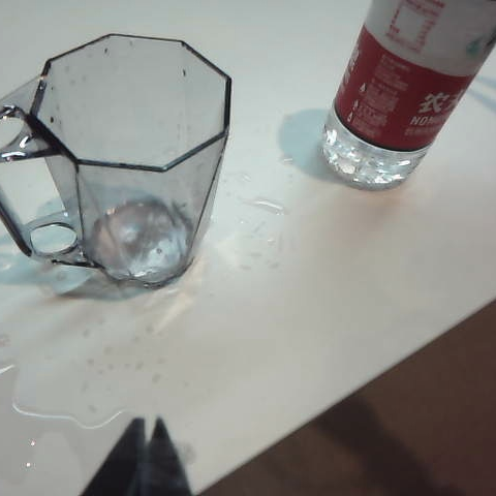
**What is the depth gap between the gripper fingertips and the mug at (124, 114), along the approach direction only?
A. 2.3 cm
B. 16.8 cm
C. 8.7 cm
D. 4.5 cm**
B

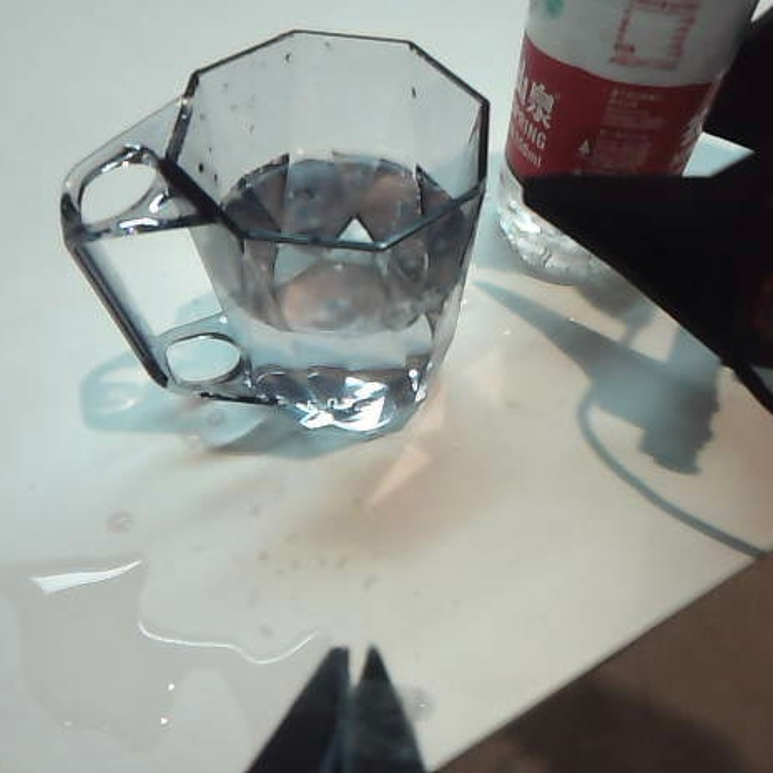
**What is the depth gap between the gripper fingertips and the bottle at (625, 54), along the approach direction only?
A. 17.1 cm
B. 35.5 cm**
A

